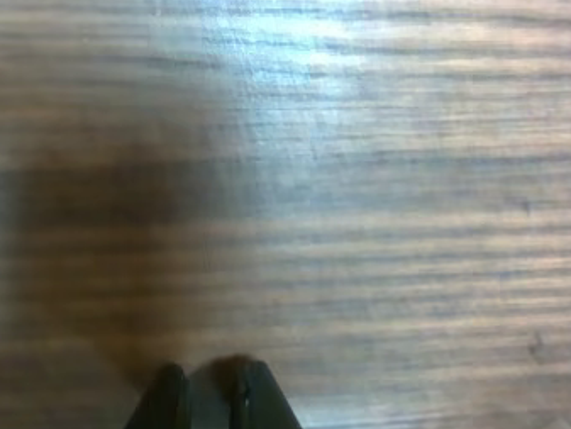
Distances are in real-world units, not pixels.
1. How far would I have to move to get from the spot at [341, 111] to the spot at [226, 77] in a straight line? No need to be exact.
~2 cm.
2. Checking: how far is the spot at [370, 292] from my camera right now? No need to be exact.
~10 cm.
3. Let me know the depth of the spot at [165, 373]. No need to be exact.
~9 cm.
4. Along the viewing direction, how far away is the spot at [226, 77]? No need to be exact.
~9 cm.
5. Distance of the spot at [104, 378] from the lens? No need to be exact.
~9 cm.
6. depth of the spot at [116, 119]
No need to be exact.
~9 cm.
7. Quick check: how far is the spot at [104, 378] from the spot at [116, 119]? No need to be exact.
~4 cm.
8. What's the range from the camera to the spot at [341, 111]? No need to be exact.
~10 cm.
